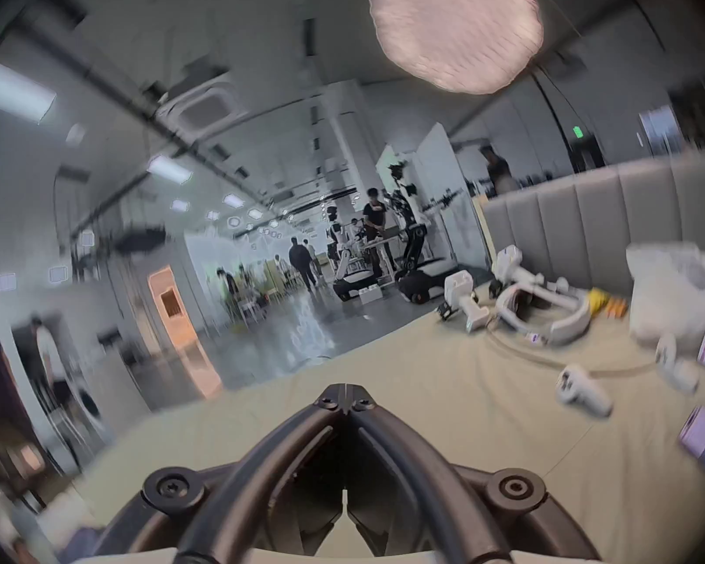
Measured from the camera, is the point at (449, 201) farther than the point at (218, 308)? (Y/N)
N

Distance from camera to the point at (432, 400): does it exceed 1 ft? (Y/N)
Y

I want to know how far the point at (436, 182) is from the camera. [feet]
9.7 ft

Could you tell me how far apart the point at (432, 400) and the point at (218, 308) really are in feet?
22.9 ft

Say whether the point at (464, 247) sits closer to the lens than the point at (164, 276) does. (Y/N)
Y

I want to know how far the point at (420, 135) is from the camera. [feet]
20.2 ft

